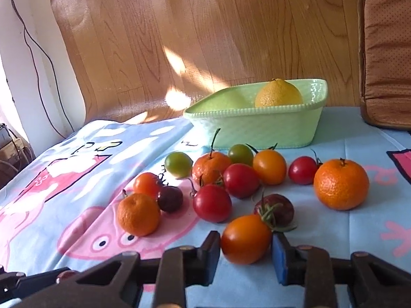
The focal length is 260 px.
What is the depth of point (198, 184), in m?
0.25
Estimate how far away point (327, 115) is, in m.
0.38
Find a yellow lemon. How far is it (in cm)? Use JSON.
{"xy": [278, 93], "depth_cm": 32.8}
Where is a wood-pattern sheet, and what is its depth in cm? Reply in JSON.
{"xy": [198, 22], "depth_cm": 42.2}
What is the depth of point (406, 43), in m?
0.33
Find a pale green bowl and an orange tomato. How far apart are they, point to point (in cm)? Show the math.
Pale green bowl: pixel (260, 126), depth ~ 27.8 cm
Orange tomato: pixel (245, 243), depth ~ 13.5 cm
Offset in the image plane ~ 9.2 cm
Depth offset = 27.8 - 13.5 = 14.3 cm
Total distance = sqrt(offset in the image plane**2 + depth offset**2) = sqrt(9.2**2 + 14.3**2) = 17.0 cm
